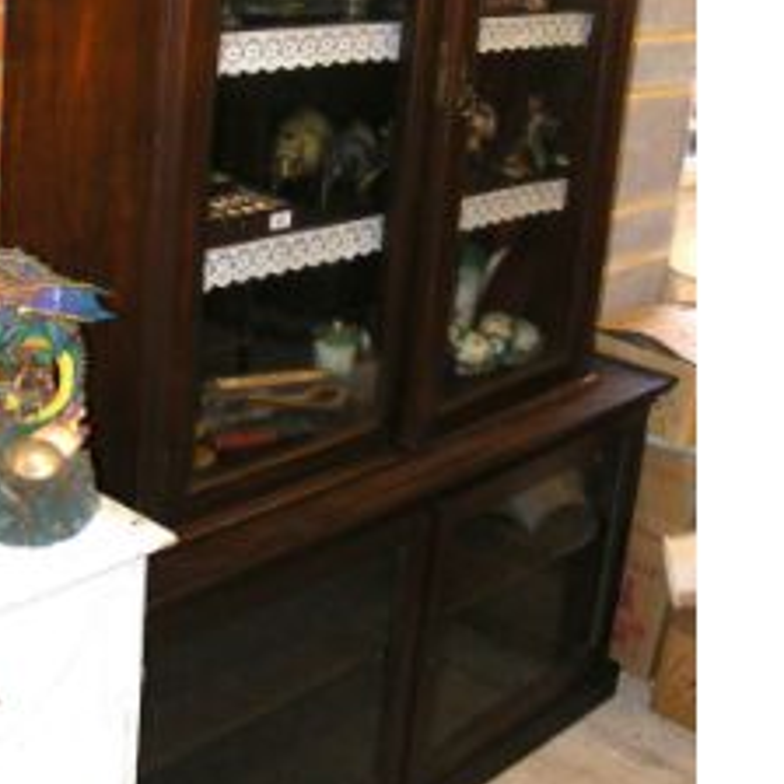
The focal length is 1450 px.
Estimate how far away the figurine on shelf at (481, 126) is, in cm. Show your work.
Edges: (477, 92), (480, 157)
Real size ≈ 9.8 cm
Size in pixels = √((480 - 477)² + (157 - 92)²) = 65 px
Depth = focal length × real size / size in pixels = 1450 × 9.8 / 65 = 218.6 cm
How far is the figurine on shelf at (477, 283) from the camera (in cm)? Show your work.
Edges: (494, 244), (453, 325)
Real size ≈ 14.3 cm
Size in pixels = √((494 - 453)² + (325 - 244)²) = 91 px
Depth = focal length × real size / size in pixels = 1450 × 14.3 / 91 = 227.9 cm
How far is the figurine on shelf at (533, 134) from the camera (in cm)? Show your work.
Edges: (534, 95), (534, 178)
Real size ≈ 13.1 cm
Size in pixels = 178 - 95 = 83 px
Depth = focal length × real size / size in pixels = 1450 × 13.1 / 83 = 228.9 cm
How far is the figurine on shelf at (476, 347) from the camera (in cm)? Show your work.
Edges: (475, 325), (475, 376)
Real size ≈ 7.9 cm
Size in pixels = 376 - 325 = 51 px
Depth = focal length × real size / size in pixels = 1450 × 7.9 / 51 = 224.6 cm
